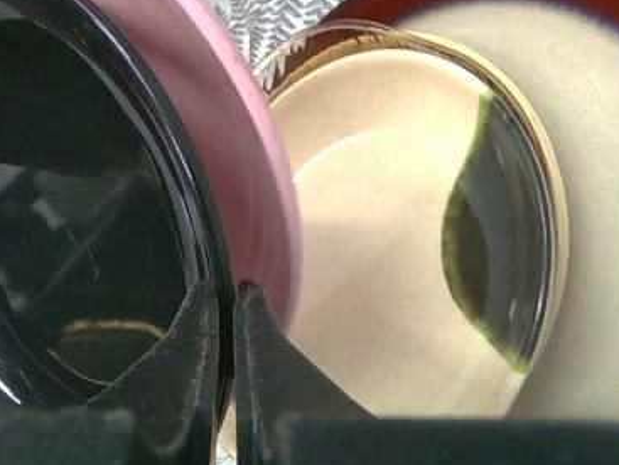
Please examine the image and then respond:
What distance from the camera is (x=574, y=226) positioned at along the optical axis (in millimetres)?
216

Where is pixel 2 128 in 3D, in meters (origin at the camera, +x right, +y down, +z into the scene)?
(-0.086, -0.029, 0.177)

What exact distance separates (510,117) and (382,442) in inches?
7.00

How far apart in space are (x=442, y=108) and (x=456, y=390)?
9.1cm

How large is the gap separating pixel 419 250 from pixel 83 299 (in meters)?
0.112

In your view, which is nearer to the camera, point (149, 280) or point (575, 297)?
point (149, 280)

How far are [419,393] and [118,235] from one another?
0.386ft

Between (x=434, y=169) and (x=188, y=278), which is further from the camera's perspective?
(x=434, y=169)

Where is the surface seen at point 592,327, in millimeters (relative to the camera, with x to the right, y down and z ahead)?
(86, 29, 213)

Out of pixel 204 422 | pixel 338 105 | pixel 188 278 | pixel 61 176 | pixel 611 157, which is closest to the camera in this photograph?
pixel 204 422

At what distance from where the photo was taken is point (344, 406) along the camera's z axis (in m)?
0.082

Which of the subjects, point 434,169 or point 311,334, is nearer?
point 434,169

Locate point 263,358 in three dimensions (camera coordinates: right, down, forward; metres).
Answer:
(-0.007, 0.018, 0.097)

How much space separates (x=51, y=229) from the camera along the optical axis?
18.2 centimetres

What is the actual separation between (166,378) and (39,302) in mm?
120

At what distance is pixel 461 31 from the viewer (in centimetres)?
24.1

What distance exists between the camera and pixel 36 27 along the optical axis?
151 mm

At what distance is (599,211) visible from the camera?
8.28 inches

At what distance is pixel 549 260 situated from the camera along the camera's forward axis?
19.2 cm

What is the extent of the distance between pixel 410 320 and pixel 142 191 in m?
0.111

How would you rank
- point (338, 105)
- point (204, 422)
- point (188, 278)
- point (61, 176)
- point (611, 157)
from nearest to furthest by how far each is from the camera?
1. point (204, 422)
2. point (188, 278)
3. point (61, 176)
4. point (611, 157)
5. point (338, 105)

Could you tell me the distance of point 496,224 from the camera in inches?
8.18

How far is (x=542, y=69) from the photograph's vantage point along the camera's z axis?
0.221 m
